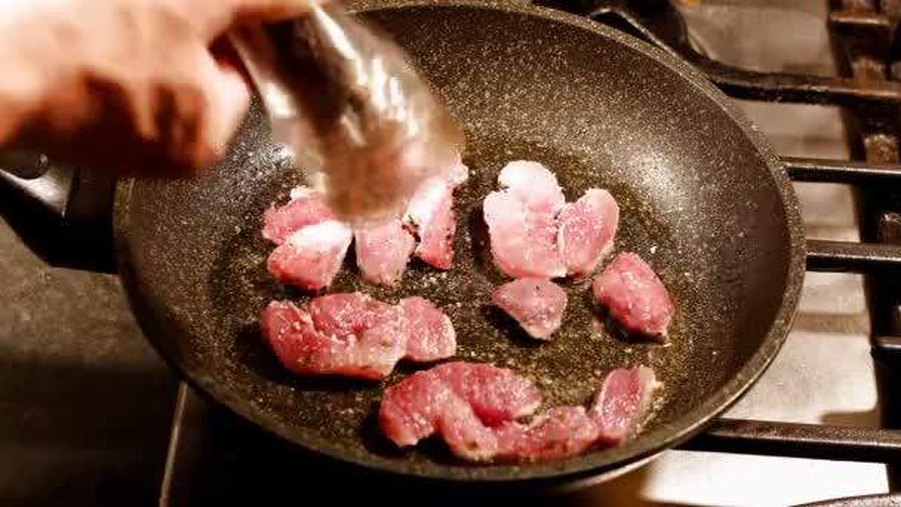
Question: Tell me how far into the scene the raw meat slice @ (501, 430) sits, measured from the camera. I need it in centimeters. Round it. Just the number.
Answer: 58

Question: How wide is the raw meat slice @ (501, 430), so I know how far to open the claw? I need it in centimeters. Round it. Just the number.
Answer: 3

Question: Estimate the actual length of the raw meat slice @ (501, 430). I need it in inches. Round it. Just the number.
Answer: 4

